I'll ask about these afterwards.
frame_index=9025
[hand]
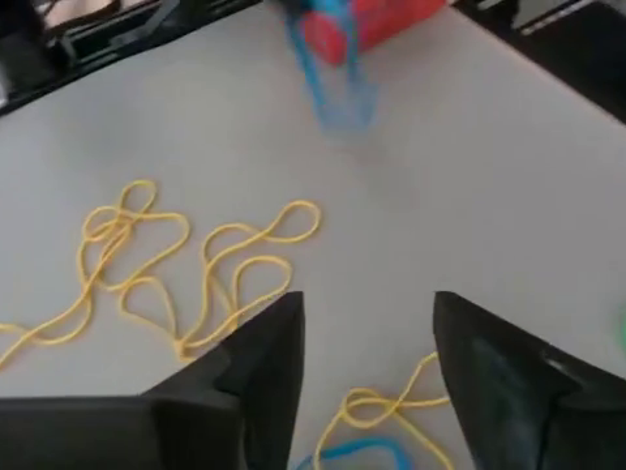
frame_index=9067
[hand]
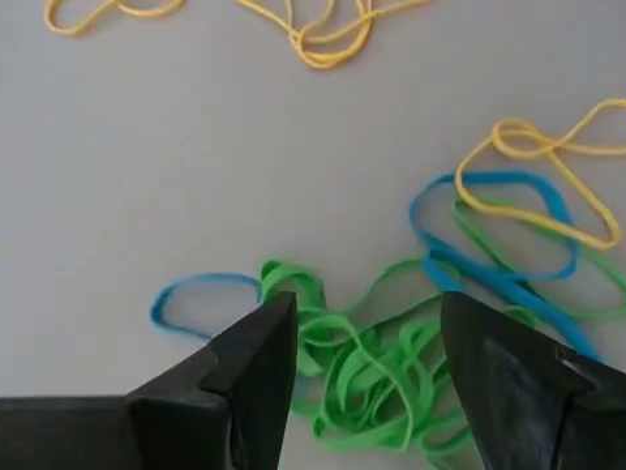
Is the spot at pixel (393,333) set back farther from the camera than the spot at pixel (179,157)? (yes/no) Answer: No.
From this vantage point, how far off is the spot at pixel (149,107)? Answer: ~21.0 cm.
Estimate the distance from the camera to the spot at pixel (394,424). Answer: ~15.0 cm.
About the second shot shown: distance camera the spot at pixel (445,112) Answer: ~19.1 cm.
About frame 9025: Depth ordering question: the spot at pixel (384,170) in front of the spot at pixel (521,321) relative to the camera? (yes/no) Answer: No.
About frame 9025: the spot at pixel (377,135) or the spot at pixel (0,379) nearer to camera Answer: The spot at pixel (0,379).
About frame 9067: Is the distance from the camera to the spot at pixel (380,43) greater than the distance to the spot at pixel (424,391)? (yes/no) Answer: Yes.
